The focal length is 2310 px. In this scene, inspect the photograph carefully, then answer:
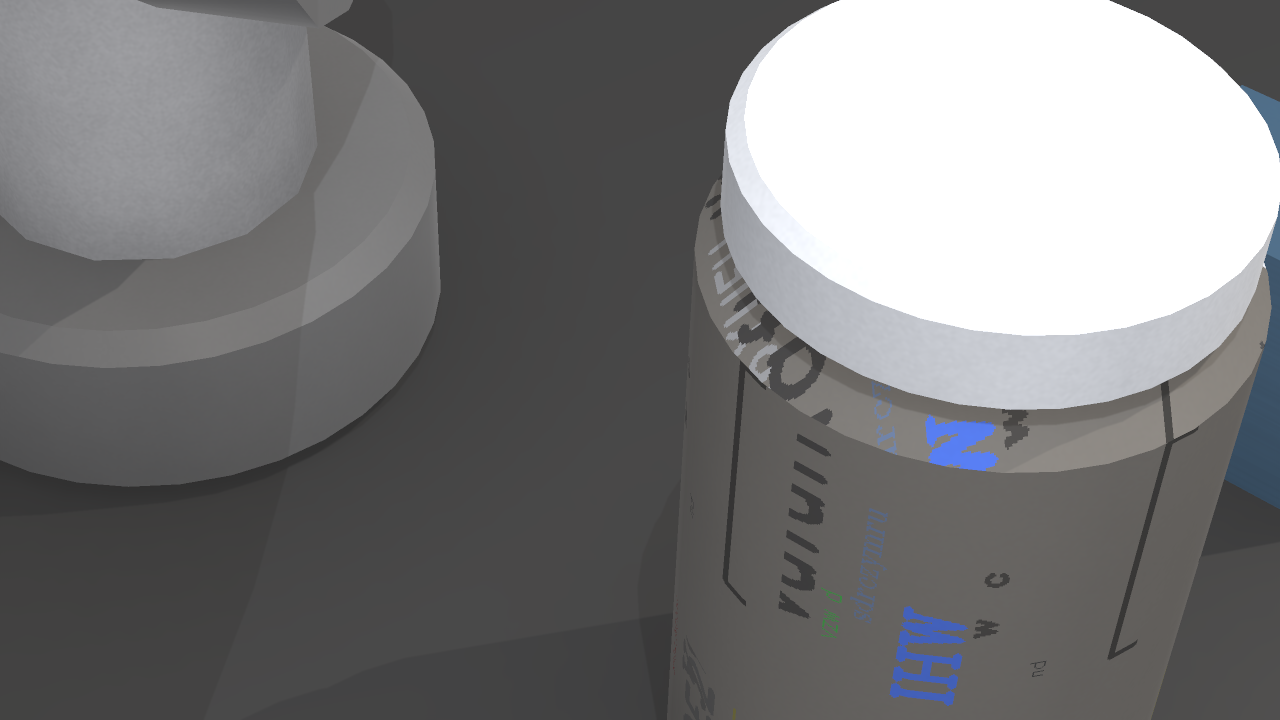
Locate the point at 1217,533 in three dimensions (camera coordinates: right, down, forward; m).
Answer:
(0.094, 0.028, 0.377)

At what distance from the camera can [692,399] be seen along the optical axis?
0.282 m

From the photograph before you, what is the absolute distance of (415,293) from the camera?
385 mm

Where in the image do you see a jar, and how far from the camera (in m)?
[964, 363], 0.242 m

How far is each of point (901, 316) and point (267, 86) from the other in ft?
0.488

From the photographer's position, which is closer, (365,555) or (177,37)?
(177,37)

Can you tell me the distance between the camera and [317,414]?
0.376 m

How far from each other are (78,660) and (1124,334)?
0.599 ft

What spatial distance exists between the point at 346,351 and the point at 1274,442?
0.493 ft

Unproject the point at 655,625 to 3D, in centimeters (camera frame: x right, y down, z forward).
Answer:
(0.2, 4.1, 36.0)

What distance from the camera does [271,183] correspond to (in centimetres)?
36.9

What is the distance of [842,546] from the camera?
0.867 ft

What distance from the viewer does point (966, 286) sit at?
0.788 ft

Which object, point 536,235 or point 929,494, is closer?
point 929,494

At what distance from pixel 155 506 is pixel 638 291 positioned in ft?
0.310

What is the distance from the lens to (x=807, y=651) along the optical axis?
0.280m

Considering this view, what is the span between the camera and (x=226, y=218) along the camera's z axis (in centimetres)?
36.5

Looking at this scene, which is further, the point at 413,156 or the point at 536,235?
the point at 536,235
